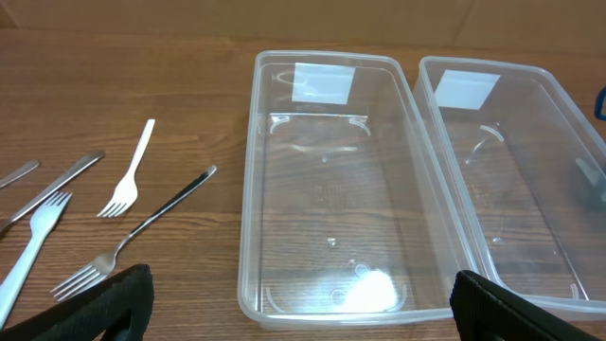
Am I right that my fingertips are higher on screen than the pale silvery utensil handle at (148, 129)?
no

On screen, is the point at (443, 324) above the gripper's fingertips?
no

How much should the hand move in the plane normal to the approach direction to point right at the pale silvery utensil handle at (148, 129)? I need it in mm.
left 215 mm, down 61 mm

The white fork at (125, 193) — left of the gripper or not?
yes

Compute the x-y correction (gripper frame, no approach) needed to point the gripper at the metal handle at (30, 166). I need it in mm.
left 332 mm, down 85 mm

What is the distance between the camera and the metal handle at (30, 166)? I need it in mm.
370 mm

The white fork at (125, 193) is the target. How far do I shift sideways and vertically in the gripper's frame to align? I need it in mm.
left 209 mm, down 109 mm

